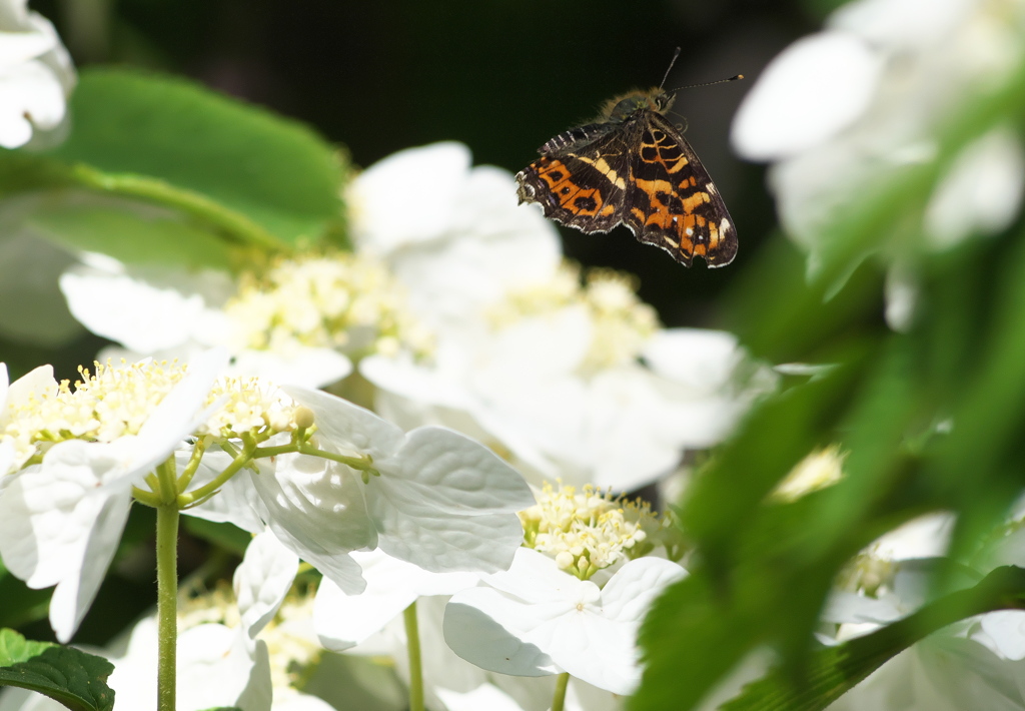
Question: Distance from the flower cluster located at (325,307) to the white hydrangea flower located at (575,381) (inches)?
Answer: 2.2

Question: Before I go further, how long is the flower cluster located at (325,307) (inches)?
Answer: 1.4

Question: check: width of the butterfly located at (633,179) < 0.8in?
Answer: nope

